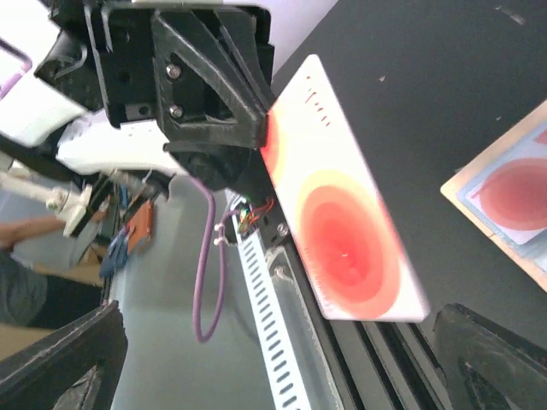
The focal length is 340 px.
For the spot at x=132, y=389 versus the spot at x=218, y=378, closer to the camera is the spot at x=218, y=378.
The front-to-back separation from the spot at x=317, y=272 back to the spot at x=462, y=262 is 0.115 metres.
Of the spot at x=432, y=196 and the spot at x=402, y=65, the one with the larger depth is the spot at x=402, y=65.
